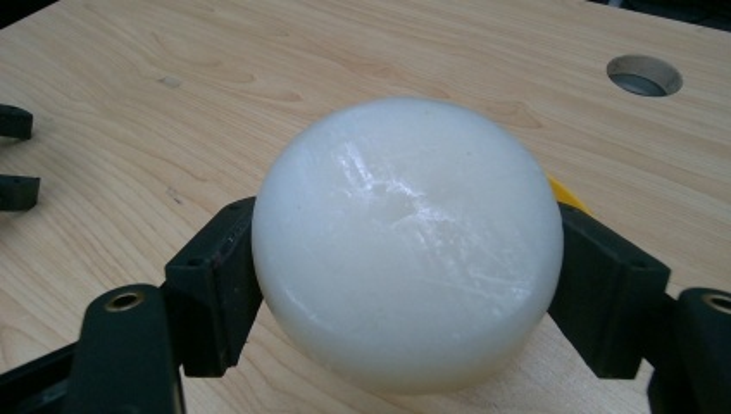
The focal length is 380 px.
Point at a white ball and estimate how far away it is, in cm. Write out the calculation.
Pixel: (407, 240)
Edge pixels: (254, 245), (561, 245)
Apparent size = 561 - 254 = 307 px
Actual size ≈ 6.3 cm
Depth = focal length * actual size / apparent size = 380 * 6.3 / 307 = 7.8 cm
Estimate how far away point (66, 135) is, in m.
0.283
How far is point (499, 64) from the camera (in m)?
0.294
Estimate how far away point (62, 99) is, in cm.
31.0
